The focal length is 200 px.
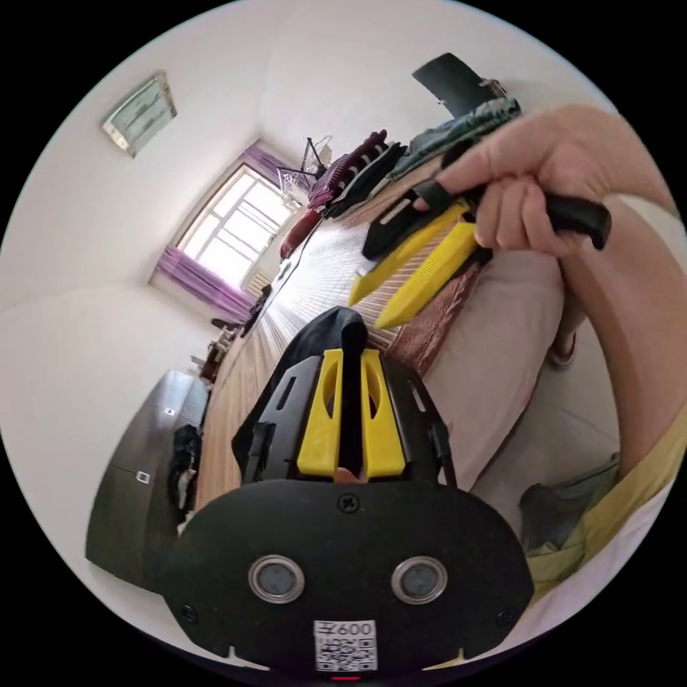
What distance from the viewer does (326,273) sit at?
29.72 inches

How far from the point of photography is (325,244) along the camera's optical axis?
38.94 inches

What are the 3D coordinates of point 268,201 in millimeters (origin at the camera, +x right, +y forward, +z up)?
(-2079, 4206, 3926)

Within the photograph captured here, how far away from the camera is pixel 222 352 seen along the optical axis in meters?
2.830

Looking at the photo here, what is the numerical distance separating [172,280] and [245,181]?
3190 millimetres

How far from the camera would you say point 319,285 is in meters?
0.744

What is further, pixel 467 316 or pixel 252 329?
pixel 252 329

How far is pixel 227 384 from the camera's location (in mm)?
1316

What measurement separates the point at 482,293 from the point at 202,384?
11.000ft

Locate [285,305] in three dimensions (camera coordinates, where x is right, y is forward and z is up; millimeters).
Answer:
(-329, 1026, 242)

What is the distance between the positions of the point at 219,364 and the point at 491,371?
342.6 cm

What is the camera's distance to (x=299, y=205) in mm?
4213

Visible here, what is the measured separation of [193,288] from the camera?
4.128 m

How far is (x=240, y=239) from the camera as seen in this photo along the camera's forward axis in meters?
4.373

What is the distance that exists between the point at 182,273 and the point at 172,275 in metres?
0.305

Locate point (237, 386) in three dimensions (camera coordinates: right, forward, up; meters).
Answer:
(-0.626, 1.040, -0.199)

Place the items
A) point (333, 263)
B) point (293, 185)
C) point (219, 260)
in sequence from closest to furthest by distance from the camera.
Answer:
1. point (333, 263)
2. point (293, 185)
3. point (219, 260)

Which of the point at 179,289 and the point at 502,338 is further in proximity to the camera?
the point at 179,289

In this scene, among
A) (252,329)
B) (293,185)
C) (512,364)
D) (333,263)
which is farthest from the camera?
(293,185)

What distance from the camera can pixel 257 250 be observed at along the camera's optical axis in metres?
4.656

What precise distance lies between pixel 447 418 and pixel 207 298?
5.781m

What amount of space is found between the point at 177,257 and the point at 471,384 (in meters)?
6.103

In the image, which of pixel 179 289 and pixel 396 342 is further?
pixel 179 289
